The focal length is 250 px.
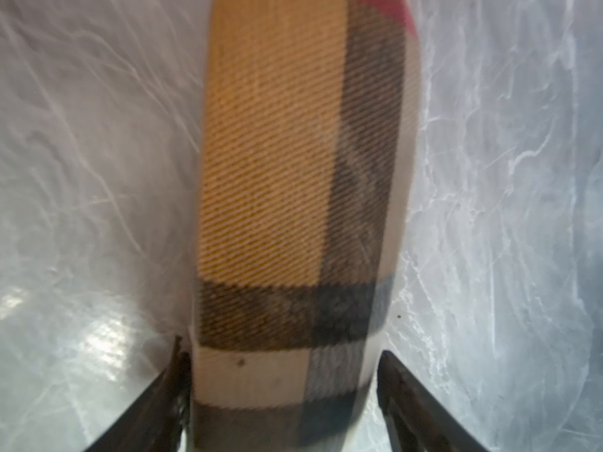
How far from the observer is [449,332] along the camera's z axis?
0.481 feet

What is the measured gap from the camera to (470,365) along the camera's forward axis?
0.157 m

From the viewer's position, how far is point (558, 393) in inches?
7.77

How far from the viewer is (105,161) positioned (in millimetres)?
78

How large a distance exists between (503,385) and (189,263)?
0.206 m

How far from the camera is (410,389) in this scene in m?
0.084

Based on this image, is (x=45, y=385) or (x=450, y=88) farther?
(x=450, y=88)

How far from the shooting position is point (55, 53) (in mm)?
69

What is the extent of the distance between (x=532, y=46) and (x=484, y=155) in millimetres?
58

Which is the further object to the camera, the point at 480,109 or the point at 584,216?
the point at 584,216

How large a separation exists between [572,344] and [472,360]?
9.9 centimetres

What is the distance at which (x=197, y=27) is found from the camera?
0.081 metres

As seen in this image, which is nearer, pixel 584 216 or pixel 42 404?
pixel 42 404

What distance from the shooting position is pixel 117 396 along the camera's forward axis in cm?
9.0

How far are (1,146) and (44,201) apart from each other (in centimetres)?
1.7

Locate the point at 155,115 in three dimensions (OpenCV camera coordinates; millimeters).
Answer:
(-48, -34, 81)

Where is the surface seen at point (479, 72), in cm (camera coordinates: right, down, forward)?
(8.5, -6.9, 12.6)

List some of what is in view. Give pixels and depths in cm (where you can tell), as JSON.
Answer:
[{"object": "plaid eyeglass case", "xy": [278, 176]}, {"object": "grey marble table", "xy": [49, 195], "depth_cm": 7.4}]
